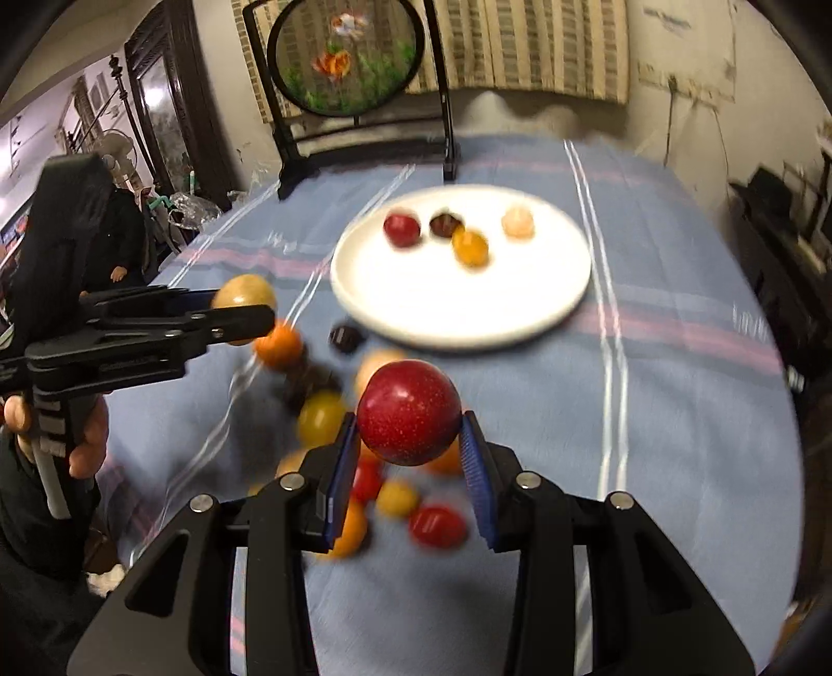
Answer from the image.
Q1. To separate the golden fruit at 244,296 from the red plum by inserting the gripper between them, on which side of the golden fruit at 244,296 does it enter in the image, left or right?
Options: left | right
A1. right

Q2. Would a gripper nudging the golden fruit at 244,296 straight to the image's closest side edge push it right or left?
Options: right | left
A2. left

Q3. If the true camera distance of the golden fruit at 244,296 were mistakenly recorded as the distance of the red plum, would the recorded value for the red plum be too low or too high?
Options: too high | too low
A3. too high

